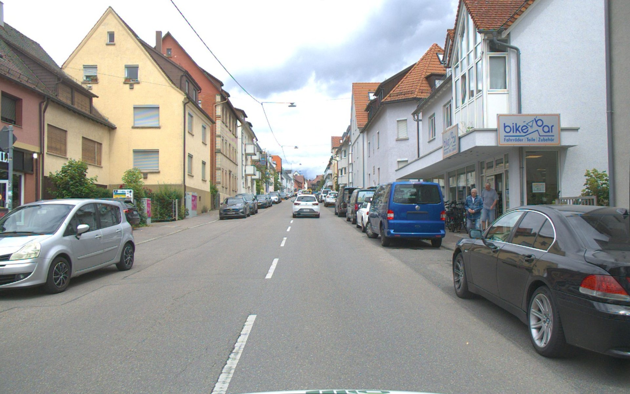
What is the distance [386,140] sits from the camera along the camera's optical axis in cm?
4208

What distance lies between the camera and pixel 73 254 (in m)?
9.48

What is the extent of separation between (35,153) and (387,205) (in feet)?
61.0

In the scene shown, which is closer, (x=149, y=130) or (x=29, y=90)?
(x=29, y=90)

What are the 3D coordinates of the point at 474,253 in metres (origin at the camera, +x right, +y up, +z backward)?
(2.27, -0.84, -7.78)

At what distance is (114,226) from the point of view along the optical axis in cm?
1118

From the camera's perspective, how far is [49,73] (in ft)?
93.3

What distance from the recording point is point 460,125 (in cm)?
2031

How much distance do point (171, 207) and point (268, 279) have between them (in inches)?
1074

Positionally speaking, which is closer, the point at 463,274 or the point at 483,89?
the point at 463,274

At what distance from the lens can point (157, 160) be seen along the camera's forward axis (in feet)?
119

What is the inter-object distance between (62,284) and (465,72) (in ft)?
51.0

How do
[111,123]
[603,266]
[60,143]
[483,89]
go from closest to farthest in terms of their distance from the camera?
[603,266]
[483,89]
[60,143]
[111,123]

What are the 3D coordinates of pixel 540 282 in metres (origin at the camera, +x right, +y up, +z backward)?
(2.38, -0.92, -5.74)

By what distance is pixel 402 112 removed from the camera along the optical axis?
40398 mm

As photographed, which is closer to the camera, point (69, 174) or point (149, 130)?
point (69, 174)

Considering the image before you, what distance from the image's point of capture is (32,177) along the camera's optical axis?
26020 millimetres

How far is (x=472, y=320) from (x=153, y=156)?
32.6 metres

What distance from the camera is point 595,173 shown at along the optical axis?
14251 millimetres

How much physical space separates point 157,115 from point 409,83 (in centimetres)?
1917

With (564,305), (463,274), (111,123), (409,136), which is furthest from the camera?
(409,136)

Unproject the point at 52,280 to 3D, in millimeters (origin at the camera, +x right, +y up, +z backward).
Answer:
(-4496, -1393, -8896)

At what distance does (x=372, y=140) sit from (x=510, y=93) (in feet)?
108
